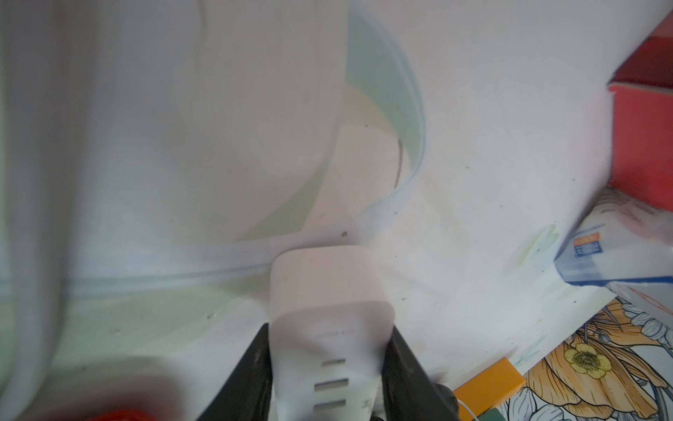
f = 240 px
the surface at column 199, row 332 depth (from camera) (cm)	9.2
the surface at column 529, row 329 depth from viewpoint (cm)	31.2
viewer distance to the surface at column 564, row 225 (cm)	17.8
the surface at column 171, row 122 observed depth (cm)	5.5
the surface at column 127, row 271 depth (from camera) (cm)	6.9
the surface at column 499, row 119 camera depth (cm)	9.6
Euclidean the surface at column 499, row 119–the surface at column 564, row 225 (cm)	14.4
